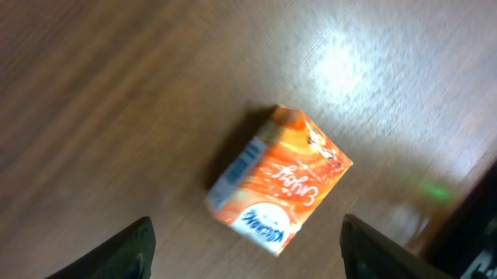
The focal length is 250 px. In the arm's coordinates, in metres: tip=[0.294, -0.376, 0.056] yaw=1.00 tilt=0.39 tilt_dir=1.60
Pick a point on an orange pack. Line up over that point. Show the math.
Orange pack: at (275, 184)
Where the gripper would land: (214, 172)
Error right in the image ≈ 0.027 m
Error up in the image ≈ 0.001 m
Image right, in the arm's axes = (cos(yaw), sin(yaw)) = (cos(1.00), sin(1.00)) = (0.540, 0.841)
Image up, in the arm's axes = (-sin(yaw), cos(yaw)) = (-0.841, 0.540)
Move = error right × image right + error up × image up = 0.027 × (0.540, 0.841) + 0.001 × (-0.841, 0.540) = (0.014, 0.023) m
New position = tip + move = (0.294, -0.376) + (0.014, 0.023) = (0.308, -0.353) m
Length of the move = √(0.014² + 0.023²) = 0.027 m
Already lined up (within 0.02 m)? 0.027 ≥ 0.02, so no
